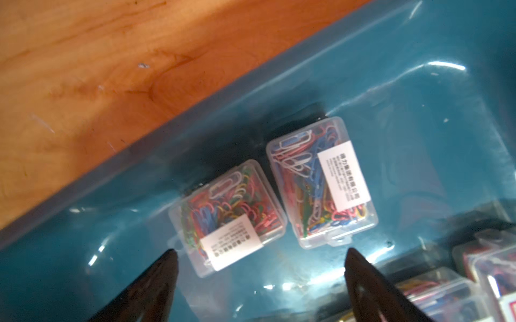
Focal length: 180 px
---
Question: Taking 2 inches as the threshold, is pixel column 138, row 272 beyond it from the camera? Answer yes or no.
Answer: Yes.

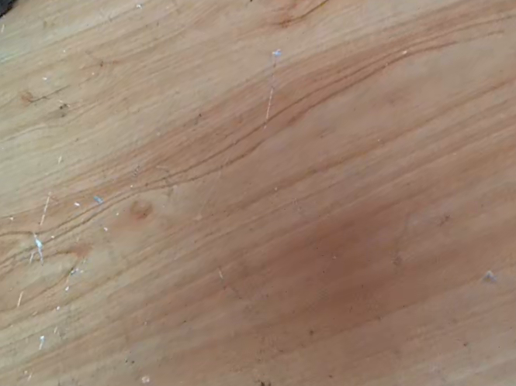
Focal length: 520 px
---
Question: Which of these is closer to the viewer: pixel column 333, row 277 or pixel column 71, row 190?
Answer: That's pixel column 333, row 277.

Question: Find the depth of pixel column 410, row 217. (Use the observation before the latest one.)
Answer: Pixel column 410, row 217 sits about 5.2 inches away.

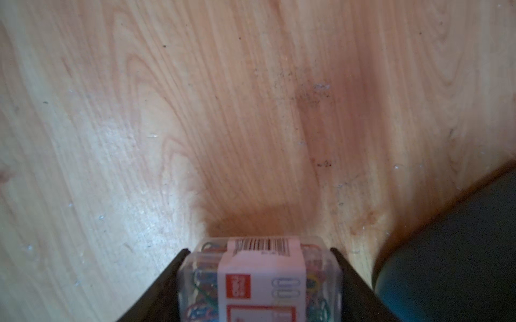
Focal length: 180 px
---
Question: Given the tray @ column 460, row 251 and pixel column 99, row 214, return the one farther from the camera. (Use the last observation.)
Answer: The tray @ column 460, row 251.

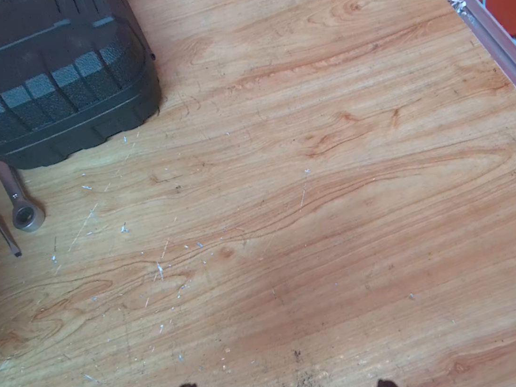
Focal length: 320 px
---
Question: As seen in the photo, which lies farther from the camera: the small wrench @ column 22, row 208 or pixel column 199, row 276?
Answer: The small wrench @ column 22, row 208 is further away.

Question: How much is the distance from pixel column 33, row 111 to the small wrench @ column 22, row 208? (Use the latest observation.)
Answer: Close to 2.8 inches.

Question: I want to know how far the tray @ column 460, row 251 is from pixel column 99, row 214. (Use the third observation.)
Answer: I get 9.2 inches.

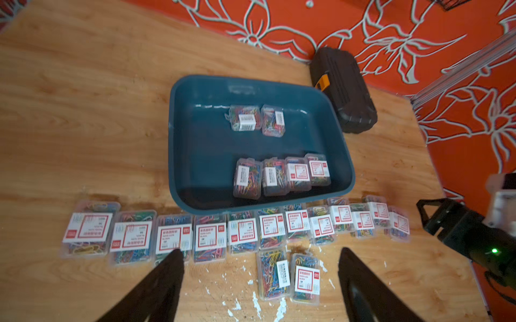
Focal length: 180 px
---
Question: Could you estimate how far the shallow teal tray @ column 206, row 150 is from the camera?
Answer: The camera is 14.5 inches from the shallow teal tray @ column 206, row 150.

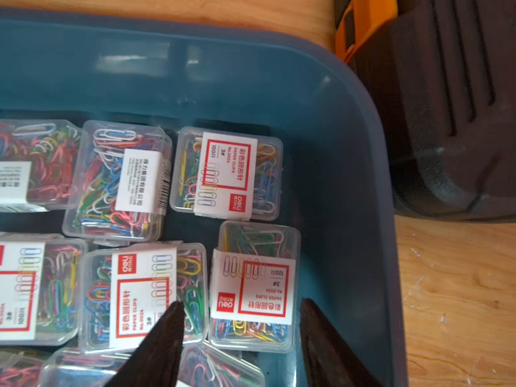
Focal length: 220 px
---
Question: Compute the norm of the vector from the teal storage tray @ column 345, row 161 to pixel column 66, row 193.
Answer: Close to 6.3 inches.

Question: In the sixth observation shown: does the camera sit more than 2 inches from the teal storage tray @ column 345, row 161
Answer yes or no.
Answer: Yes.

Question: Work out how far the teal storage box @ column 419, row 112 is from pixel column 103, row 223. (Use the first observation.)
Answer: My estimate is 9.6 inches.

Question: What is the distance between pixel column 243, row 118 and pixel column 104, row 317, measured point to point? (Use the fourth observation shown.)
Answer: Roughly 6.8 inches.

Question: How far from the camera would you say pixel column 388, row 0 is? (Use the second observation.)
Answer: 8.5 inches, roughly.

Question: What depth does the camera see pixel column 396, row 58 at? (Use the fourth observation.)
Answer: About 11.0 inches from the camera.

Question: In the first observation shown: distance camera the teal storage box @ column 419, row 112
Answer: I'd say 4.9 inches.

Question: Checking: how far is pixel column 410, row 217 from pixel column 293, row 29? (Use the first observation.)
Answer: ~6.0 inches

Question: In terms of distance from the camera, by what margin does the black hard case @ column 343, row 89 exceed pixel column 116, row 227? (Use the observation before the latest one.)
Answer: Close to 8.9 inches.

